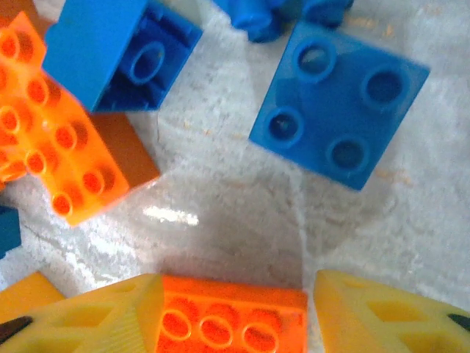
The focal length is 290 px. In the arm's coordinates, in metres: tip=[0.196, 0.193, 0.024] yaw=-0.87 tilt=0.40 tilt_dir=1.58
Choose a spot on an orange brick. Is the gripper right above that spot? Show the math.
Orange brick: at (228, 324)
Spot straight below the gripper: (249, 266)
Offset right in the picture ≈ -0.004 m
Offset up in the picture ≈ -0.015 m
Picture right, in the arm's axes = (cos(yaw), sin(yaw)) = (cos(-0.87), sin(-0.87)) = (0.645, -0.764)
Picture up, in the arm's axes = (-sin(yaw), cos(yaw)) = (0.764, 0.645)
Move = offset right × picture right + offset up × picture up = -0.004 × (0.645, -0.764) + (-0.015) × (0.764, 0.645) = (-0.014, -0.007) m
Target = tip + move = (0.196, 0.193) + (-0.014, -0.007) = (0.182, 0.186) m
Length of the move = √((-0.014)² + (-0.007)²) = 0.016 m
Lined up (within 0.02 m)? 0.016 < 0.02, so yes
